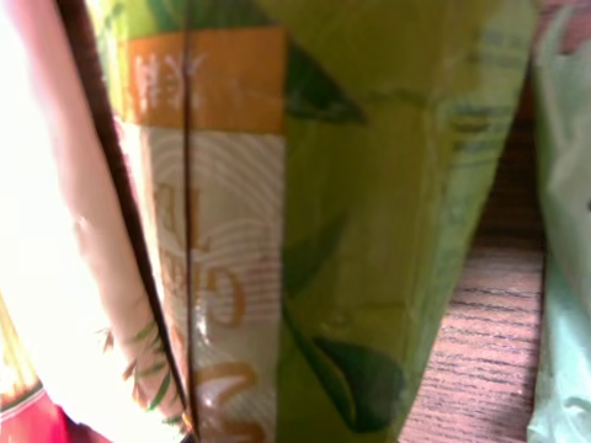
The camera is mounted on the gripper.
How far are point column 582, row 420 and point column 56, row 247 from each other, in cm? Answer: 12.7 centimetres
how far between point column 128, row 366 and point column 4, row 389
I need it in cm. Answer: 7.1 centimetres
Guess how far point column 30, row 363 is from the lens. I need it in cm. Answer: 15.0 centimetres
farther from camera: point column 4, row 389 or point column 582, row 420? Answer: Point column 4, row 389
